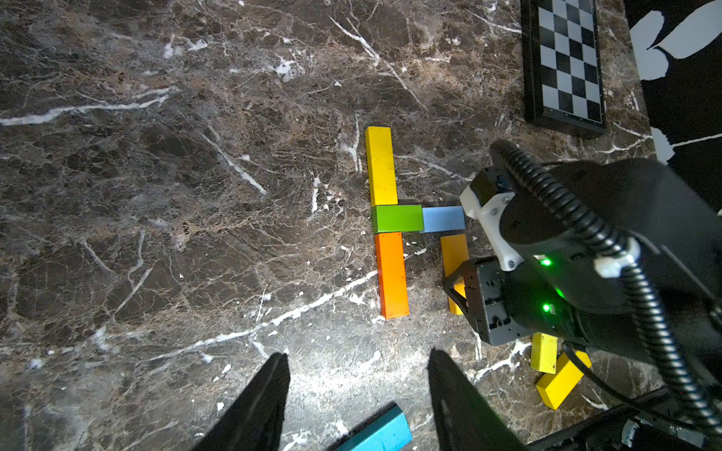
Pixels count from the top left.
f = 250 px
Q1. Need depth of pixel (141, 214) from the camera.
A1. Maybe 23.8 centimetres.

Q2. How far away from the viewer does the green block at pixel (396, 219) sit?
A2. I'd estimate 29.8 centimetres.

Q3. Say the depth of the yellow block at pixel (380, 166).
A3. Looks like 30.2 centimetres.

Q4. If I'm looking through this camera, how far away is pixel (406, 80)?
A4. It's about 34.6 centimetres away.

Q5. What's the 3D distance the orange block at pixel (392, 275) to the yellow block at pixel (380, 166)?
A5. approx 12.0 centimetres

